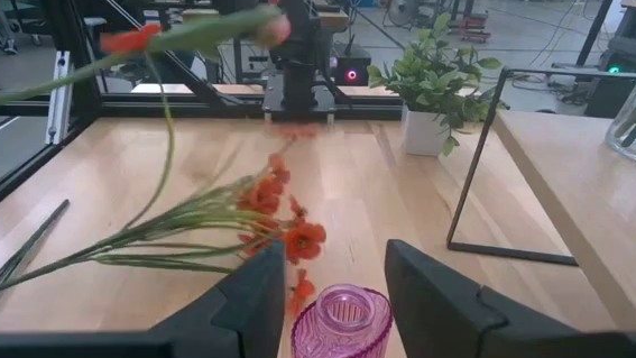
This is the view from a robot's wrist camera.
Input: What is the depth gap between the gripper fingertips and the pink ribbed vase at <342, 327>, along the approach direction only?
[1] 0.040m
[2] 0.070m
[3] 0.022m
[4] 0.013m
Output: [2]
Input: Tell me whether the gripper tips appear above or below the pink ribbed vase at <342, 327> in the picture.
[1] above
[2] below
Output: [1]
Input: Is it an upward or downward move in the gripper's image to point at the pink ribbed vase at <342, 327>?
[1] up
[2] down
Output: [2]
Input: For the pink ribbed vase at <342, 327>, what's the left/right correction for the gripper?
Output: Right 0.009m
